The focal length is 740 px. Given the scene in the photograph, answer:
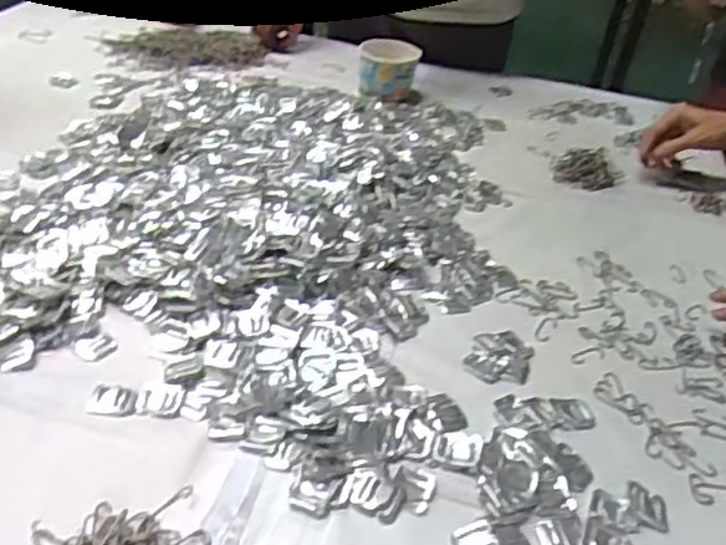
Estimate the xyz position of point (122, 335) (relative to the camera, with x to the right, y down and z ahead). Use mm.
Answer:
(-215, 56, 658)

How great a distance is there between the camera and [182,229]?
75.1 cm

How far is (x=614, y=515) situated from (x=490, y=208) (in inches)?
18.30

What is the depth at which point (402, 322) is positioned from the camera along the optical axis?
2.334 ft

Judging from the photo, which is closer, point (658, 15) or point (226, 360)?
point (226, 360)

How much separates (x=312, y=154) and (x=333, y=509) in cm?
50.1

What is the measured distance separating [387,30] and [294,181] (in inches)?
27.76

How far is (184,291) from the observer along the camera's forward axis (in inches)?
27.03

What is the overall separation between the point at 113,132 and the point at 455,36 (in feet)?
2.34

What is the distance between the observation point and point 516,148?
1.09 m

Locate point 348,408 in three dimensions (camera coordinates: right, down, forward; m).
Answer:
(-0.011, 0.108, 0.590)

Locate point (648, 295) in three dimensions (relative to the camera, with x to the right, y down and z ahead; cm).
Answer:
(30.9, 2.5, 81.8)

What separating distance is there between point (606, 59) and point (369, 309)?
1926 millimetres

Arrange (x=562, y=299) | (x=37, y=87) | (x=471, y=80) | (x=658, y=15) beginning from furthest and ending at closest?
(x=658, y=15), (x=471, y=80), (x=37, y=87), (x=562, y=299)

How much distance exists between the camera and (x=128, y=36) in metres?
1.32

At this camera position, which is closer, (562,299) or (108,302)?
(108,302)

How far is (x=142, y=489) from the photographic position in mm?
525

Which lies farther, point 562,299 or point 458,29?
point 458,29

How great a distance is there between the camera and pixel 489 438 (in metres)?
0.61

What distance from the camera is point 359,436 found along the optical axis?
0.57 m

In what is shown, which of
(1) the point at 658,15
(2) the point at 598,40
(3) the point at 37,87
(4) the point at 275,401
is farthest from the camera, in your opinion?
(2) the point at 598,40

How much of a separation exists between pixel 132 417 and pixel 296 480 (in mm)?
143

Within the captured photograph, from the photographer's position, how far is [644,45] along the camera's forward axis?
2.01 m
